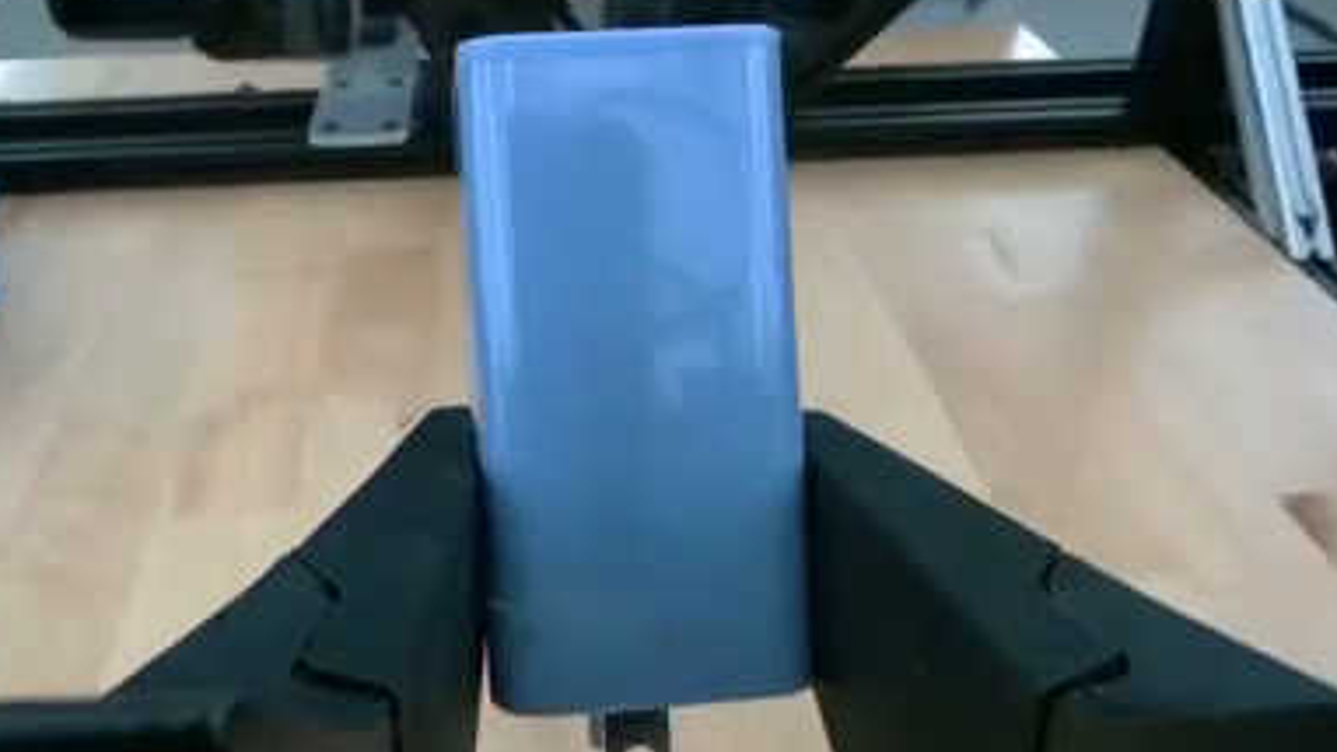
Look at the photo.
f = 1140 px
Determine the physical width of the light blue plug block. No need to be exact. Best guess: 1 inch.
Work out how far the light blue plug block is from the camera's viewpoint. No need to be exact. It's about 3 inches away.
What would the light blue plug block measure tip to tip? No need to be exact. About 2 inches, I think.
